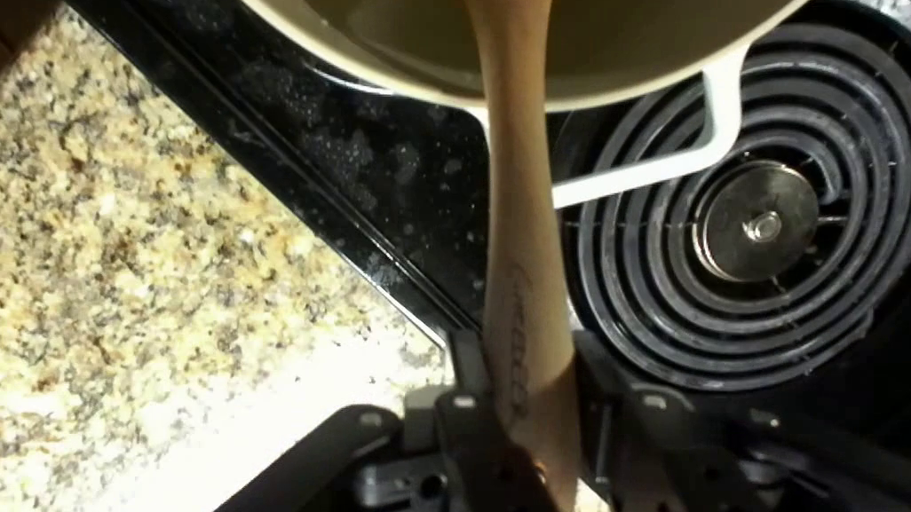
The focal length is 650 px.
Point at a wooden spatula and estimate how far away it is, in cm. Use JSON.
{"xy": [529, 345], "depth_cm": 14.8}
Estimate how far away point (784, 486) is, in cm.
11.5
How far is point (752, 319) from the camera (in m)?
0.351
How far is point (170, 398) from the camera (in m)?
0.413
